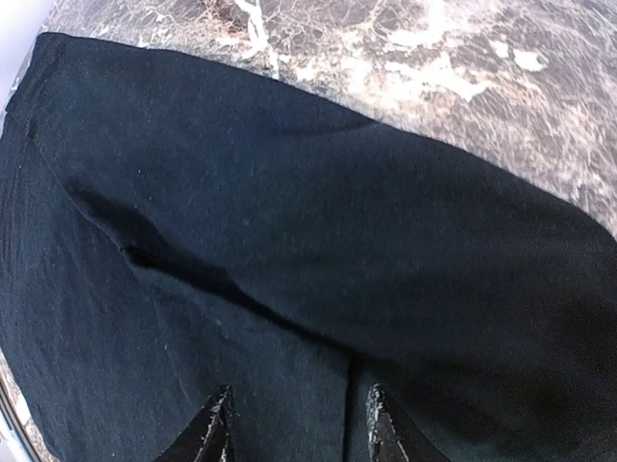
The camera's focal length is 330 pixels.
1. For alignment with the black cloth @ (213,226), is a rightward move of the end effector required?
No
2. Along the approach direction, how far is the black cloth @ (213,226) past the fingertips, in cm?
7.6
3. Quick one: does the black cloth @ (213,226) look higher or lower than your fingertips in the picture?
Higher
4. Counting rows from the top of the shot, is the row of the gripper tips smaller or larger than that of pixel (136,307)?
Larger
